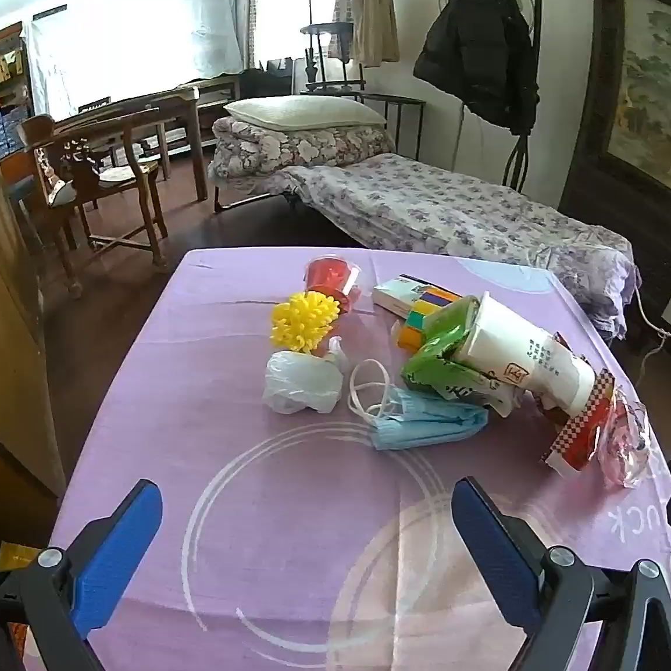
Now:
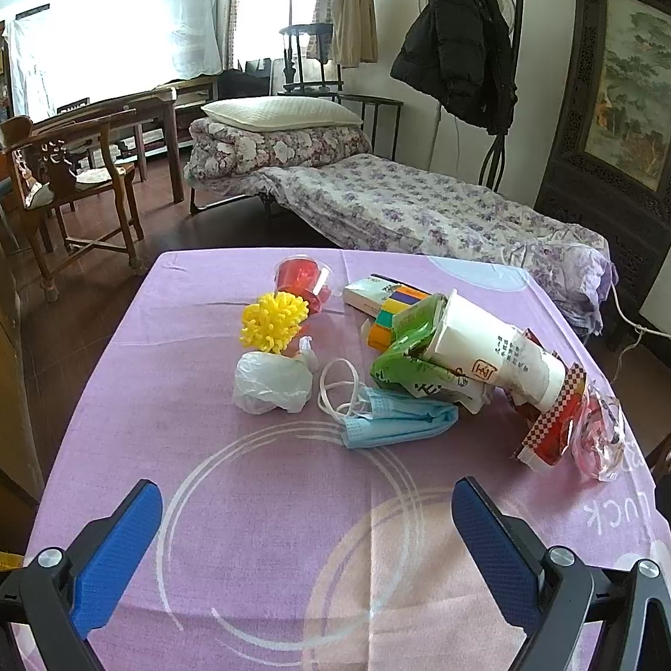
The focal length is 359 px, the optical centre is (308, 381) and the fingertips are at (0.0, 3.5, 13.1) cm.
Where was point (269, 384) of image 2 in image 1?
[300, 384]
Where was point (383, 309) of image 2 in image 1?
[413, 310]
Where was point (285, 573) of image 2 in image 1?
[313, 575]
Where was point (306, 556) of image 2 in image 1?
[335, 558]
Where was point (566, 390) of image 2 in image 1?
[595, 395]
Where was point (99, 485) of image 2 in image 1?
[125, 482]
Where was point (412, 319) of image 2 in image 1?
[444, 321]
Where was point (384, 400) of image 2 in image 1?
[415, 402]
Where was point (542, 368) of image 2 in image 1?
[573, 373]
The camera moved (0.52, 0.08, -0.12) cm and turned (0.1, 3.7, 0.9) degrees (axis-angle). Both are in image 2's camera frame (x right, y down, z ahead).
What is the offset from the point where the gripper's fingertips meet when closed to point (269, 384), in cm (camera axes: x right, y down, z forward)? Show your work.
Same point in image 1: (300, 384)
Lens distortion: small
With the camera's turn undone = (300, 384) rotated by (-0.1, -3.7, -0.9) degrees = (277, 385)
Disparity in x = 277 - 269 = 8 px, too small to triangulate
Estimated depth ≈ 22.5 cm
Right of the camera = (x - centre x) × depth / focal length = (269 - 308) × 22.5 / 359 = -2.4 cm
Down from the camera = (y - centre y) × depth / focal length = (384 - 381) × 22.5 / 359 = 0.2 cm
From the fingertips = (right, down, depth) - fingertips = (-2.4, 0.2, 22.5) - (0.0, 3.5, 13.1) = (-2.4, -3.3, 9.4) cm
If I closed now, would that point be between the fingertips? no
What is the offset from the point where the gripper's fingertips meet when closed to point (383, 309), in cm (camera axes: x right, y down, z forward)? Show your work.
Same point in image 1: (413, 310)
Lens distortion: small
With the camera's turn undone = (413, 310) rotated by (-0.1, -3.7, -0.9) degrees = (387, 310)
Disparity in x = 387 - 383 = 4 px, too small to triangulate
Estimated depth ≈ 26.6 cm
Right of the camera ≈ 5.7 cm
Down from the camera ≈ -5.5 cm
From the fingertips = (right, down, depth) - fingertips = (5.7, -5.5, 26.6) - (0.0, 3.5, 13.1) = (5.7, -9.0, 13.5) cm
If I closed now, would that point be between the fingertips? no
